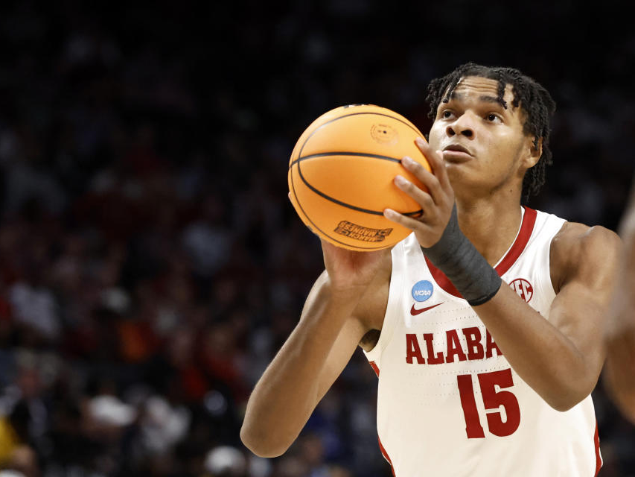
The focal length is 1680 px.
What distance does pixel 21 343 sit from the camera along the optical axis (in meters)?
15.5

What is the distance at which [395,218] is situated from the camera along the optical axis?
5.02 meters

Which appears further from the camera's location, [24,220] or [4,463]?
[24,220]

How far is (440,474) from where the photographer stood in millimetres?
6524

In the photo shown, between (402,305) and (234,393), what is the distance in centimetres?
1036

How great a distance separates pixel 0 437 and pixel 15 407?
369 mm

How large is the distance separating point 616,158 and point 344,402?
711cm

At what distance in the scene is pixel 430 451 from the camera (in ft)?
21.5

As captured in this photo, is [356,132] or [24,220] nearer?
[356,132]

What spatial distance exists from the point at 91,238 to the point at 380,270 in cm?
1166

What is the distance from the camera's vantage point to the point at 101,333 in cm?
1642

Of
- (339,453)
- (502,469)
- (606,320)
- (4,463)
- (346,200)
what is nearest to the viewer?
(606,320)

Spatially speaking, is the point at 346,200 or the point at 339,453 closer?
the point at 346,200

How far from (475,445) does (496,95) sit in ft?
4.62

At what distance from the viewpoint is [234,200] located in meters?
21.0

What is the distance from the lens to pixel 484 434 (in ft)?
21.0

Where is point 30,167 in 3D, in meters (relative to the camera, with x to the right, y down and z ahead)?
(-3.19, -0.79, 18.67)

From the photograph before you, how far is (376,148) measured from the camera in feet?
17.2

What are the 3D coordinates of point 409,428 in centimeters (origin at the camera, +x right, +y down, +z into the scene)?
(36, 75, 668)

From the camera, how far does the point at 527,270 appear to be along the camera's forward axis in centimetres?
663

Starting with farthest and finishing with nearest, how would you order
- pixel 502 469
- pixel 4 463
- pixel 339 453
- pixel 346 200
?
pixel 339 453
pixel 4 463
pixel 502 469
pixel 346 200

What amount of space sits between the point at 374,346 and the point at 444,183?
200 cm

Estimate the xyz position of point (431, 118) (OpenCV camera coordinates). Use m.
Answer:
(0.54, -0.57, 7.96)
